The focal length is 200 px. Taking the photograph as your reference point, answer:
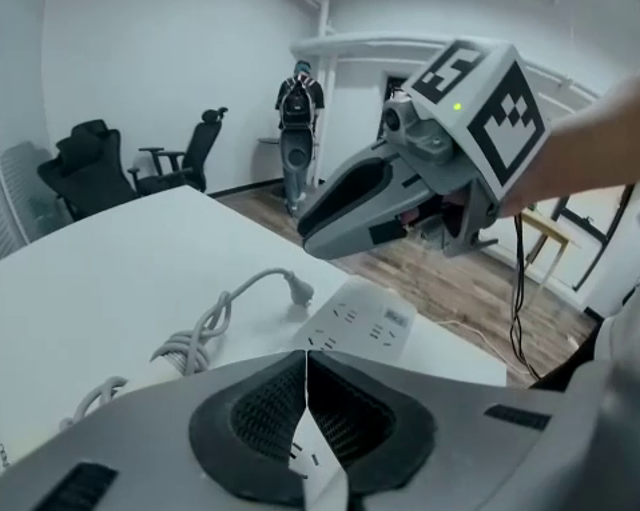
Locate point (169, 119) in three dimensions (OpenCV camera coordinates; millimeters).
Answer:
(-1499, -1382, 1452)

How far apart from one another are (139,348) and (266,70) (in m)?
3.126

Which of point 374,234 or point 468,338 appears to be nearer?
point 374,234

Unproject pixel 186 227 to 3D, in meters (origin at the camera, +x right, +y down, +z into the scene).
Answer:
(-0.257, -0.054, 0.336)

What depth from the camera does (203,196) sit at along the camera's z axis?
455 mm

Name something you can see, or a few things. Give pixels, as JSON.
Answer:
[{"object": "white power strip", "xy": [361, 320]}]

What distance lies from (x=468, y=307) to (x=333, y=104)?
10.170 feet

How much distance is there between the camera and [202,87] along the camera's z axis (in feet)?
5.024

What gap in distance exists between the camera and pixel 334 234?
0.131 m

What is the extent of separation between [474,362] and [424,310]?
4.227 ft

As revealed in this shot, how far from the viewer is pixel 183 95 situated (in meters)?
1.433

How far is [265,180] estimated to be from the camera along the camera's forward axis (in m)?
2.911

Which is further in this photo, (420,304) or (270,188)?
(270,188)

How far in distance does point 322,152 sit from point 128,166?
104.53 inches

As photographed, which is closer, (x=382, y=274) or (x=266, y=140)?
(x=382, y=274)

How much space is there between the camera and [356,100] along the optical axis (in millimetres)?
2441

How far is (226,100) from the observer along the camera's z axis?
182.6 centimetres

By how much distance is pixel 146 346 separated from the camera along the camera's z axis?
0.512 feet
